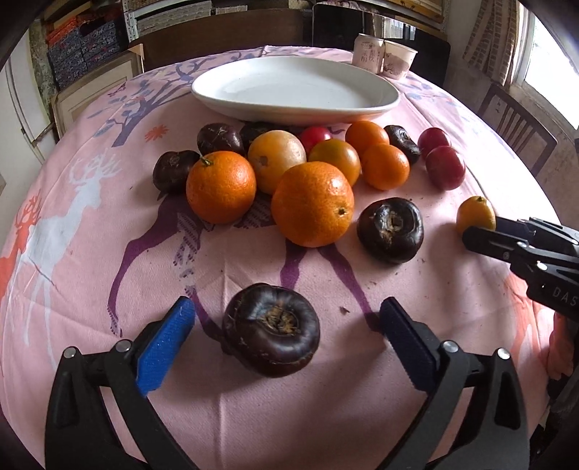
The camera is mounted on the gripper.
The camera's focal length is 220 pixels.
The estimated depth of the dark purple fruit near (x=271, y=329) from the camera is 80 mm.
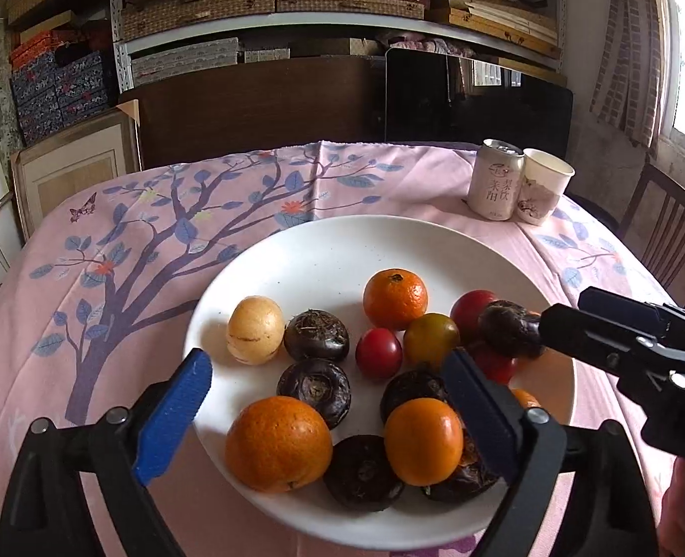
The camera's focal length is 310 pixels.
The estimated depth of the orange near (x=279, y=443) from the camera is 105 mm.
